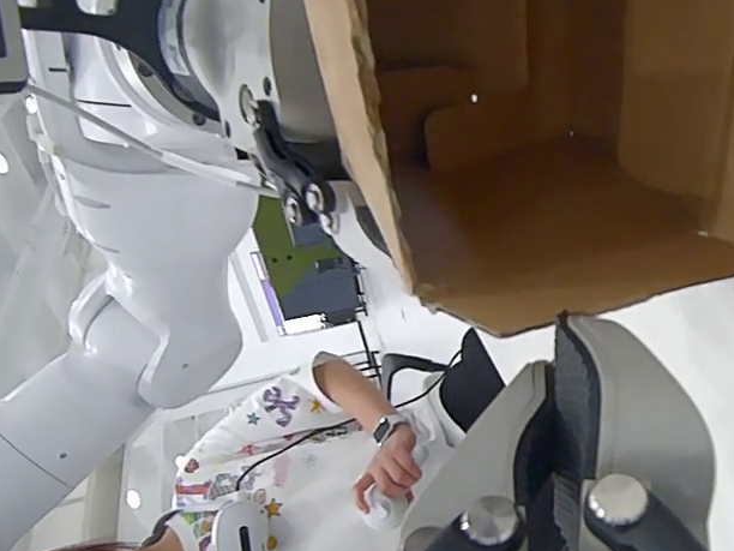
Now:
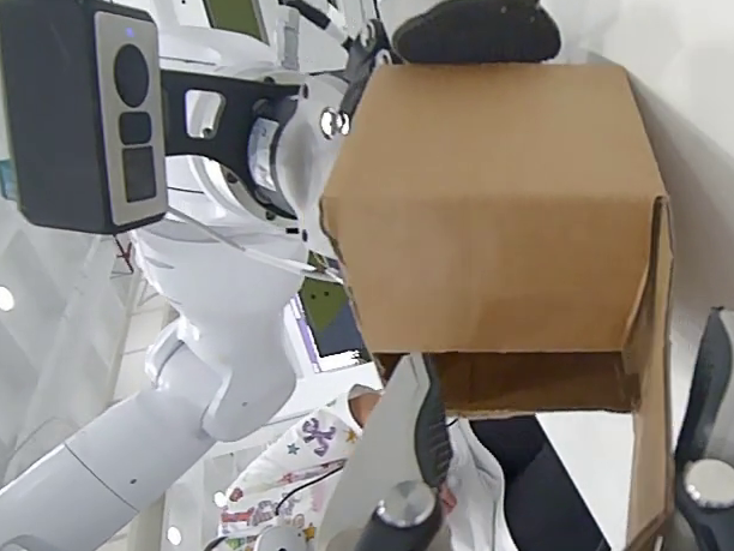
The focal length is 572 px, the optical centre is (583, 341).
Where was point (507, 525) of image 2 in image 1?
hidden
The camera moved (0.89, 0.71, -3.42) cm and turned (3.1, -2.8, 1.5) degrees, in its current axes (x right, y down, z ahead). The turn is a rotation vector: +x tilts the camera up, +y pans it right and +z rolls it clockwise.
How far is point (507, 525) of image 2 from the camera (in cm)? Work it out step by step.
In image 1: hidden, so can't triangulate
Estimated depth ≈ 86.4 cm
